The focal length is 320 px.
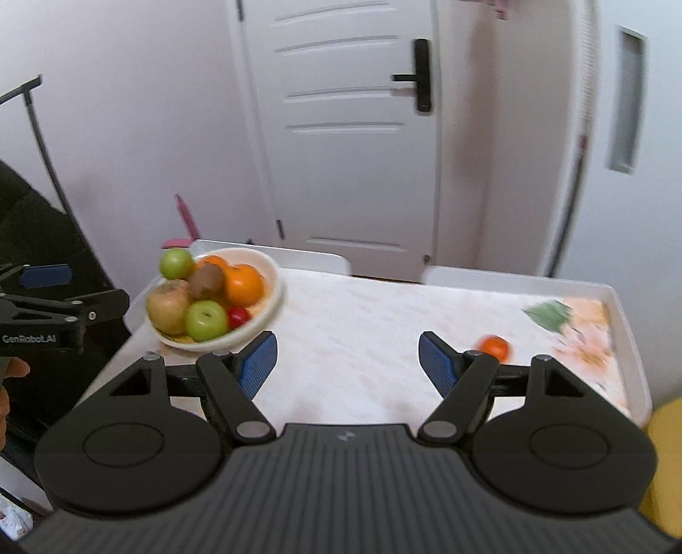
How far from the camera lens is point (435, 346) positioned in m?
0.118

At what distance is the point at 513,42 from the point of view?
503 mm

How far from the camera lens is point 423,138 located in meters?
1.110

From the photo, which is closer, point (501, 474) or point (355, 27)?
point (501, 474)

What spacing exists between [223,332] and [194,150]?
93.9cm

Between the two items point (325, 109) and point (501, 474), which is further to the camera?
point (325, 109)

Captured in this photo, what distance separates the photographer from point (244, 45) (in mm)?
1055

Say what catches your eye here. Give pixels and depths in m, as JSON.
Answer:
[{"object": "floral cloth", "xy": [587, 339], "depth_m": 0.307}]

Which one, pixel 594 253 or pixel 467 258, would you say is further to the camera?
pixel 467 258

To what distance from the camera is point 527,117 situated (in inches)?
19.28

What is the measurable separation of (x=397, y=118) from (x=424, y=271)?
0.727m

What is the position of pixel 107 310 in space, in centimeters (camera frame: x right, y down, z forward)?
(-15.8, 3.0, 16.7)

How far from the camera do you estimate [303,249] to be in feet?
5.350

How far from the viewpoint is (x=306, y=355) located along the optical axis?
351 millimetres

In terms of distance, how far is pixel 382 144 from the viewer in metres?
1.178

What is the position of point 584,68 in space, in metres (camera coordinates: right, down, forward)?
(0.287, -0.236, 0.241)

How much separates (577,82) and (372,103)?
0.938 m

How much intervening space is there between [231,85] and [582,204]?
4.278ft
